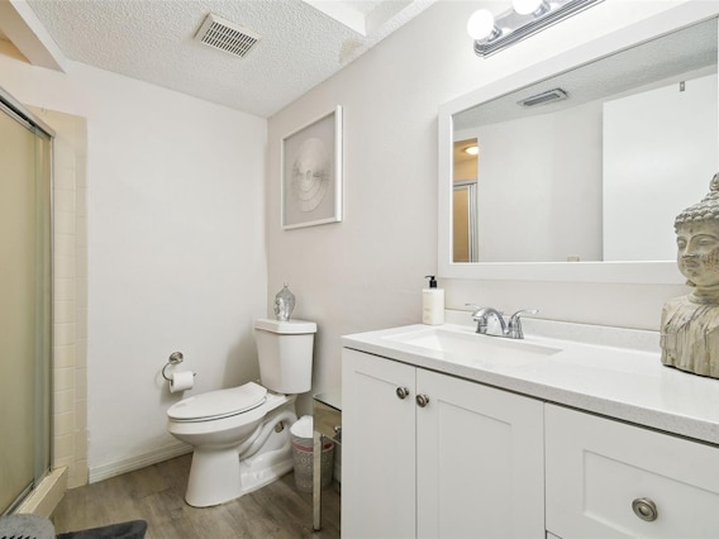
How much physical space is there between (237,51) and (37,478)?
2.21 meters

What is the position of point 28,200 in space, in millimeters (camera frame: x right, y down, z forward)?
(-1494, -312, 1628)

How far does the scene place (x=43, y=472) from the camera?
1717 millimetres

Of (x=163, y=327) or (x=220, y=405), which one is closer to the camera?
(x=220, y=405)

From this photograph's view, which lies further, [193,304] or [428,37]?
[193,304]

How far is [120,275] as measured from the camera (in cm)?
199

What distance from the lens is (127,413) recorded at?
6.56ft

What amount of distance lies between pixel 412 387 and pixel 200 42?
1.80m

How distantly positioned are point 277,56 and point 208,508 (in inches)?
86.3

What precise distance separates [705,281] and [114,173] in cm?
244

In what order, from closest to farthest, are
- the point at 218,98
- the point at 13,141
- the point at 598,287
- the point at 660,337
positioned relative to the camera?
the point at 660,337, the point at 598,287, the point at 13,141, the point at 218,98

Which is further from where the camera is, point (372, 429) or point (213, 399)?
point (213, 399)

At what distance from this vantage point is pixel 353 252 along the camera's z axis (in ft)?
6.17

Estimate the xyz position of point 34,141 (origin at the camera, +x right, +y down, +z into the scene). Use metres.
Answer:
(-1.52, -0.60, 1.69)

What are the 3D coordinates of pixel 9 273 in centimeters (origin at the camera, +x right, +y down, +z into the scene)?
(-144, 2, 148)

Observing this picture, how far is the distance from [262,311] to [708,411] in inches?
91.4

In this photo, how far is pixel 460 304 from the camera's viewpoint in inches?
56.1

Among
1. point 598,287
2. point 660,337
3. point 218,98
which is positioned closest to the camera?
point 660,337

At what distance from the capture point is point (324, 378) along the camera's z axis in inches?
79.5

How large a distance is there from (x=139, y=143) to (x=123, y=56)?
0.43 metres

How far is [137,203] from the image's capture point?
2045 millimetres

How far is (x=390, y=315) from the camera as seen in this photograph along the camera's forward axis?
1.69 m

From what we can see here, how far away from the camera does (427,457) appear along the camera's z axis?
3.09ft
